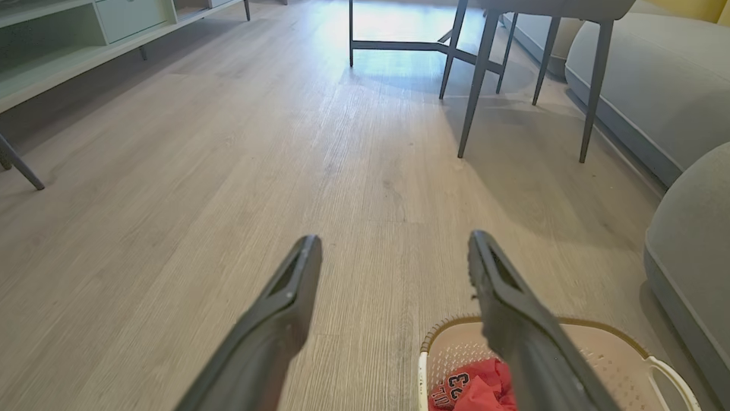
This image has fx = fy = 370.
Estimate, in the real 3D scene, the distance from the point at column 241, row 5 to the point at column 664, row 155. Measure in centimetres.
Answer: 303.1 centimetres
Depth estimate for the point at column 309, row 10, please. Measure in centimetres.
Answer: 283.7 centimetres
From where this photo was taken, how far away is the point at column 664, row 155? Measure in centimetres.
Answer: 93.0 centimetres
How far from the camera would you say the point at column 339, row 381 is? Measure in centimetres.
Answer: 57.6 centimetres
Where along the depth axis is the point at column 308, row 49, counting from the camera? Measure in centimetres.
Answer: 201.3 centimetres
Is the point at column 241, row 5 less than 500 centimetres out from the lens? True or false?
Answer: True
